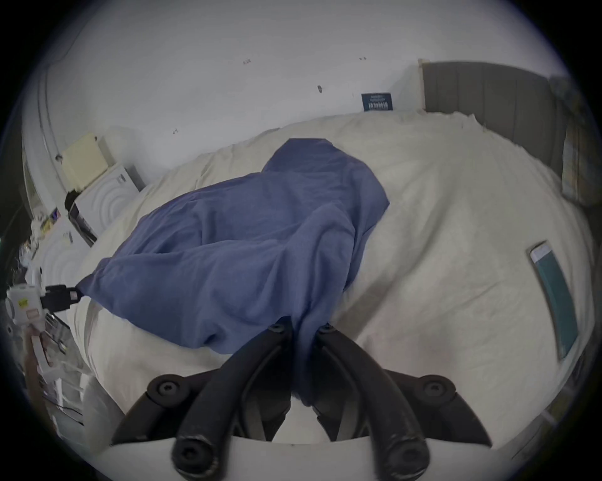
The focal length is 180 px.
### does the surface at (308, 340) exceed 70 mm in distance from the camera
Return JSON.
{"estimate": true}

### Depth reading at the surface at (432, 121) (mm)? Return JSON.
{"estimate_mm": 420}

### Compare the depth of the surface at (392, 185) and the surface at (419, 231); which is closer to the camera? Return JSON.
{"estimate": "surface at (419, 231)"}

### Guess how far the surface at (198, 173) is from the lens. Answer in mm. Return JSON.
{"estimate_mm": 561}

### Estimate the distance from the camera to the surface at (304, 129). Answer in mm. Return JSON.
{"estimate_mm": 628}

### Guess how far the surface at (453, 238) is from the lens. Answer in mm. Return JSON.
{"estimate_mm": 147}

### Distance, the surface at (432, 121) to the surface at (198, 173) (mm)? Return JSON.
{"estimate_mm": 874}

